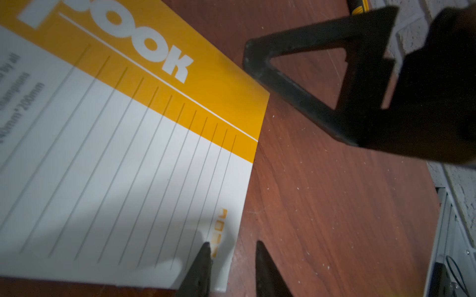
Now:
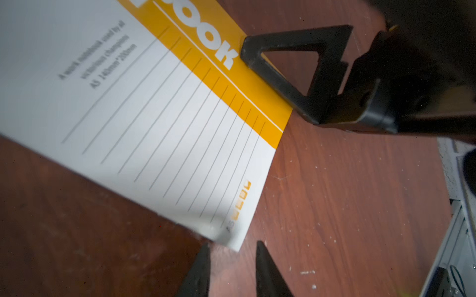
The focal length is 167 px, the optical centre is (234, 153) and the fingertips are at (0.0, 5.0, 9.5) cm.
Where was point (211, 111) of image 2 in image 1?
[166, 141]
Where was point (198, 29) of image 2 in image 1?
[134, 38]
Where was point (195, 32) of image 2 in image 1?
[129, 43]
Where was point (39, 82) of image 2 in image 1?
out of view
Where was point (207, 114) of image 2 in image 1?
[162, 146]
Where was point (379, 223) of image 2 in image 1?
[372, 233]
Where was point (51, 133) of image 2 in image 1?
out of view
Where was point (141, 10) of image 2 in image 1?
[43, 31]
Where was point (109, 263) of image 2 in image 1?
out of view
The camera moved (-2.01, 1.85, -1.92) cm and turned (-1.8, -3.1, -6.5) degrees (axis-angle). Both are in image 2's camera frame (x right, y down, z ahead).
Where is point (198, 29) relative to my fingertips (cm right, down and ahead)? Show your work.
Match in image 1: (134, 38)
Lens distortion: small
Corrected for the turn = (134, 38) rotated by (1.8, 3.1, 6.5) degrees = (157, 23)
Parallax in x = 157 - 198 = -41 px
Pixels from centre = 157 - 234 = -77 px
Depth = (focal length * move right - pixels from centre * move ahead) / parallax = (167 * (-2.01) - (-77) * (-1.92)) / (-41) = (-335.67 - 147.84) / (-41) = -483.51 / (-41) = 11.8 cm
Right of the camera ~ -2.5 cm
Down from the camera ~ -8.2 cm
Offset = (right, down, depth) - fingertips = (-2.5, -8.2, 11.8) - (0.0, 5.0, 9.5) = (-2.5, -13.2, 2.3) cm
Is that point where the fingertips would close? no
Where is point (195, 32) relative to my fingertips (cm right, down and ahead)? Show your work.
Match in image 1: (129, 43)
Lens distortion: small
Corrected for the turn = (129, 43) rotated by (1.8, 3.1, 6.5) degrees = (152, 28)
Parallax in x = 152 - 195 = -43 px
Pixels from centre = 152 - 234 = -82 px
Depth = (focal length * move right - pixels from centre * move ahead) / parallax = (167 * (-2.01) - (-82) * (-1.92)) / (-43) = (-335.67 - 157.44) / (-43) = -493.11 / (-43) = 11.5 cm
Right of the camera ~ -2.7 cm
Down from the camera ~ -7.8 cm
Offset = (right, down, depth) - fingertips = (-2.7, -7.8, 11.5) - (0.0, 5.0, 9.5) = (-2.7, -12.8, 2.0) cm
Is that point where the fingertips would close? no
